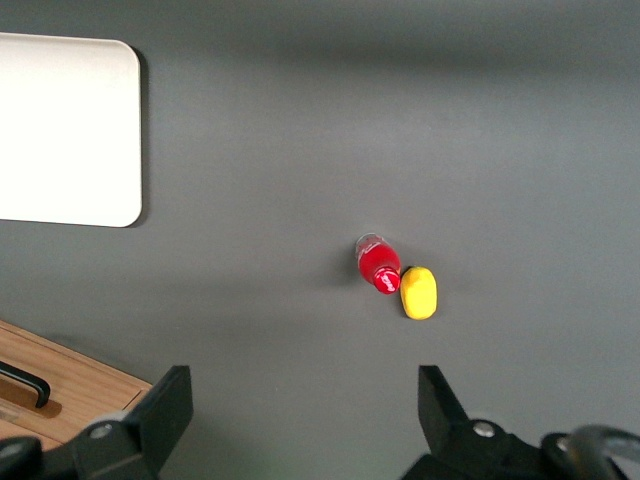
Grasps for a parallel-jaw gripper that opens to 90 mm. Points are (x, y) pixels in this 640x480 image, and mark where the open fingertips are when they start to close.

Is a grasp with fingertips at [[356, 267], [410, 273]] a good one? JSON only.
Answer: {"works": true}

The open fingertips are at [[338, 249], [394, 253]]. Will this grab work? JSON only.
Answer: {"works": false, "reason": "slips"}

